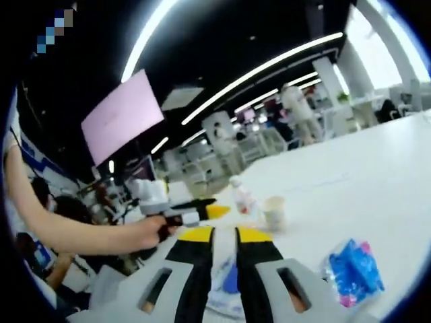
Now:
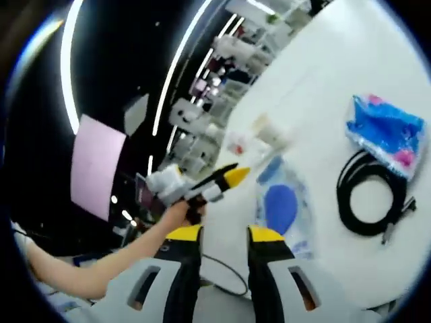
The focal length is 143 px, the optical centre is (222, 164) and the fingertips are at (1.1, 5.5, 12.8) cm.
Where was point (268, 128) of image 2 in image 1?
[276, 212]
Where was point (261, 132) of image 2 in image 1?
[269, 212]
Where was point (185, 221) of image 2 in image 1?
[156, 234]
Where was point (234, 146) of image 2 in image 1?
[242, 205]
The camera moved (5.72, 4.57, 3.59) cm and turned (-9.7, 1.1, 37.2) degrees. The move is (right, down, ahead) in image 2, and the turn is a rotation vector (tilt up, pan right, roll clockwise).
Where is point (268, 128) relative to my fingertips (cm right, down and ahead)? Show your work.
Match in image 1: (276, 212)
Lens distortion: too large to triangulate
Estimated depth ≈ 30.4 cm
Right of the camera ≈ 10.3 cm
Down from the camera ≈ -8.0 cm
Offset = (right, down, depth) - fingertips = (10.3, -8.0, 30.4) - (1.1, 5.5, 12.8) = (9.2, -13.5, 17.6) cm
Between the fingers? no
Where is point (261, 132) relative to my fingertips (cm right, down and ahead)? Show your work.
Match in image 1: (269, 212)
Lens distortion: too large to triangulate
Estimated depth ≈ 30.9 cm
Right of the camera ≈ 8.8 cm
Down from the camera ≈ -7.1 cm
Offset = (right, down, depth) - fingertips = (8.8, -7.1, 30.9) - (1.1, 5.5, 12.8) = (7.7, -12.6, 18.1) cm
Between the fingers? no
